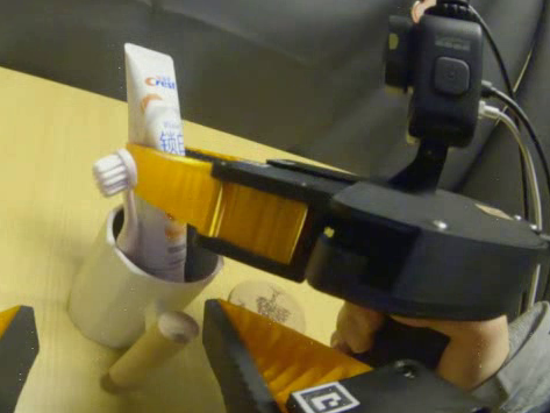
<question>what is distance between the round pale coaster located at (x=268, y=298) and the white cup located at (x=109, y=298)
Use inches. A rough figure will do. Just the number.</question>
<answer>9</answer>
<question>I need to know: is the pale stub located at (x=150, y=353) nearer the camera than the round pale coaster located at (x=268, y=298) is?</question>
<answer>yes</answer>
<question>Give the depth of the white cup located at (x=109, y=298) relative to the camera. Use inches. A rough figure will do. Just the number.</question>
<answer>9</answer>
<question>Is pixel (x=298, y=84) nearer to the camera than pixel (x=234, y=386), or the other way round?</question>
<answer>pixel (x=234, y=386)</answer>
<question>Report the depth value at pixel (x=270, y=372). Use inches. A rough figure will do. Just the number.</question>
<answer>4</answer>
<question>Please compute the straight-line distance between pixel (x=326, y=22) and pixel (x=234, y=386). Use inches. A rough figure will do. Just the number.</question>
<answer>29</answer>
